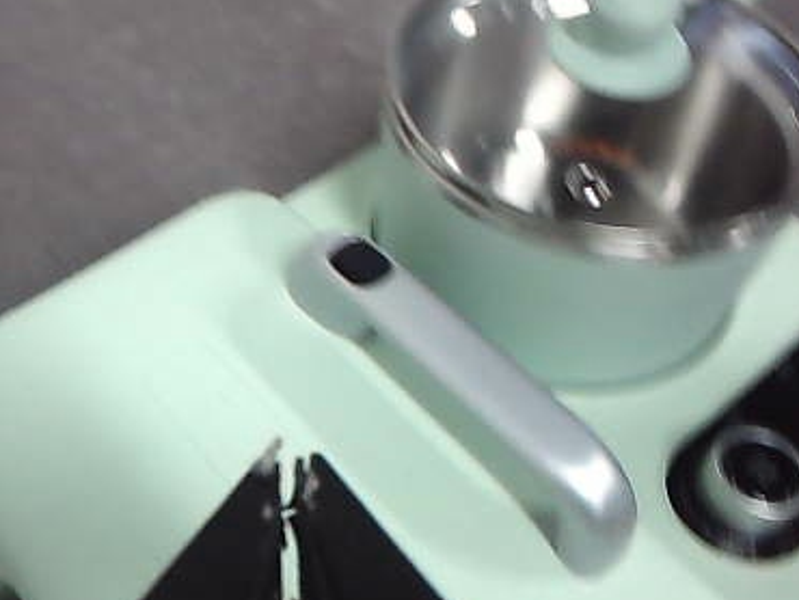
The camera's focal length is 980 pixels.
Distance from the end of the fingers to the lid seen at (592,100), please. Use m. Roughly is fine.
Answer: 0.29
